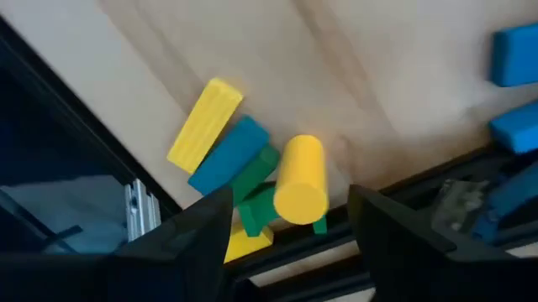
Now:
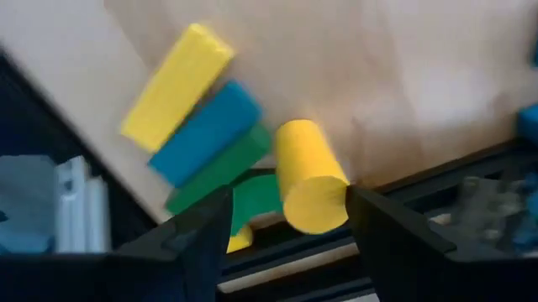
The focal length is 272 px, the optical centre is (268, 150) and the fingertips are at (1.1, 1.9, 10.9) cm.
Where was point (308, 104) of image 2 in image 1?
[305, 126]
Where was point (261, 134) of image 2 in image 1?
[269, 154]
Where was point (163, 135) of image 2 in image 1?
[197, 160]
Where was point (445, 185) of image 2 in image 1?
[429, 187]
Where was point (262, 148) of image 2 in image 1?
[271, 165]
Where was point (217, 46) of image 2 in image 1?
[230, 94]
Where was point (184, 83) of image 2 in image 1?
[209, 122]
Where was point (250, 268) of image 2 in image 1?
[272, 263]
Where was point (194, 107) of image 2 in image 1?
[218, 138]
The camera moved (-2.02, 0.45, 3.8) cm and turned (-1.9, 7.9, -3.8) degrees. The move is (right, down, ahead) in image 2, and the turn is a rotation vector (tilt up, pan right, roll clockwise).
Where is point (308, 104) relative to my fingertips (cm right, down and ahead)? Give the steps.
In image 1: (305, 126)
Lens distortion: small
Corrected for the turn = (305, 126) rotated by (1.9, -7.9, 3.8) degrees = (269, 118)
Disparity in x = 269 - 308 = -39 px
Pixels from centre = 269 - 268 = 1 px
Depth = (focal length × move right - pixels from centre × move ahead) / disparity = (272 × (-2.02) - 1 × 3.8) / (-39) = (-549.44 - 3.8) / (-39) = -553.24 / (-39) = 14.2 cm
Right of the camera = (x - centre x) × depth / focal length = (308 - 268) × 14.2 / 272 = 2.1 cm
Down from the camera = (y - centre y) × depth / focal length = (104 - 150) × 14.2 / 272 = -2.4 cm
From the fingertips = (right, down, depth) - fingertips = (2.1, -2.4, 14.2) - (1.1, 1.9, 10.9) = (1.0, -4.3, 3.3) cm
Would closing now pinch that exact spot? no
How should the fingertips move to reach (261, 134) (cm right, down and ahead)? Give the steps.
In image 1: (269, 154)
Lens distortion: small
Corrected for the turn = (269, 154) rotated by (1.9, -7.9, 3.8) degrees = (231, 144)
Disparity in x = 231 - 261 = -30 px
Pixels from centre = 231 - 268 = -37 px
Depth = (focal length × move right - pixels from centre × move ahead) / disparity = (272 × (-2.02) - (-37) × 3.8) / (-30) = (-549.44 - (-140.6)) / (-30) = -408.84 / (-30) = 13.6 cm
Right of the camera = (x - centre x) × depth / focal length = (261 - 268) × 13.6 / 272 = -0.4 cm
Down from the camera = (y - centre y) × depth / focal length = (134 - 150) × 13.6 / 272 = -0.8 cm
From the fingertips = (right, down, depth) - fingertips = (-0.4, -0.8, 13.6) - (1.1, 1.9, 10.9) = (-1.5, -2.7, 2.7) cm
Would closing now pinch that exact spot? no
